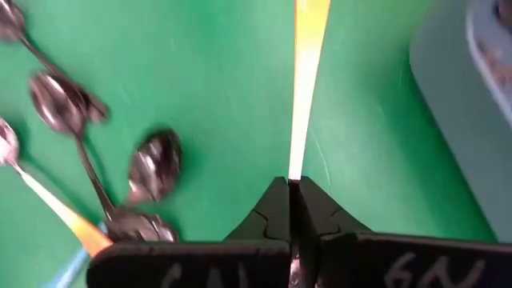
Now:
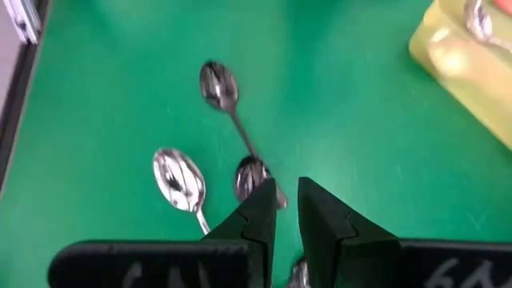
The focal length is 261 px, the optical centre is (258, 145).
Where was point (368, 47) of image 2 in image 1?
out of view
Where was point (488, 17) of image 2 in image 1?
out of view
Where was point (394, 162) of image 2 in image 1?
[216, 17]
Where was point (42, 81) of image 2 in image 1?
out of view
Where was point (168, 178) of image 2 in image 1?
out of view
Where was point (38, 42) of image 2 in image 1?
out of view
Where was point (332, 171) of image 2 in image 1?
[149, 59]
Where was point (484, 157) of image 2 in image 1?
out of view
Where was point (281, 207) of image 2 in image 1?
[104, 122]
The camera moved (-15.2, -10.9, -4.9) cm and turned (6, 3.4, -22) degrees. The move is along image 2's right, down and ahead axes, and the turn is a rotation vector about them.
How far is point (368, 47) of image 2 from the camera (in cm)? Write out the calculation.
Same point in image 1: out of view, so can't triangulate
Estimated depth: about 30.6 cm
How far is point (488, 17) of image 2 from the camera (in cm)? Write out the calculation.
Same point in image 1: out of view, so can't triangulate
Estimated depth: about 29.1 cm
